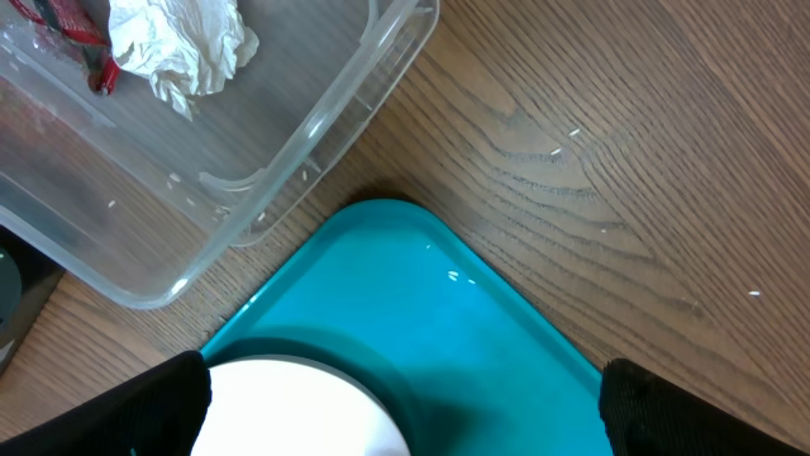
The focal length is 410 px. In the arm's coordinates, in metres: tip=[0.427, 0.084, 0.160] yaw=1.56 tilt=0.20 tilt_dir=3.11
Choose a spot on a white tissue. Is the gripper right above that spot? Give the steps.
White tissue: at (184, 42)
Going straight down, the gripper lands at: (405, 218)
Error right in the image ≈ -0.102 m
Error up in the image ≈ 0.092 m
Image right, in the arm's axes = (cos(yaw), sin(yaw)) = (cos(1.56), sin(1.56)) = (0.011, 1.000)
Image up, in the arm's axes = (-sin(yaw), cos(yaw)) = (-1.000, 0.011)
Move = error right × image right + error up × image up = -0.102 × (0.011, 1.000) + 0.092 × (-1.000, 0.011) = (-0.093, -0.101) m
Target = tip + move = (0.427, 0.084) + (-0.093, -0.101) = (0.334, -0.017) m
Distance to move = √((-0.093)² + (-0.101)²) = 0.137 m
Lined up (within 0.02 m)? 0.137 ≥ 0.02, so no
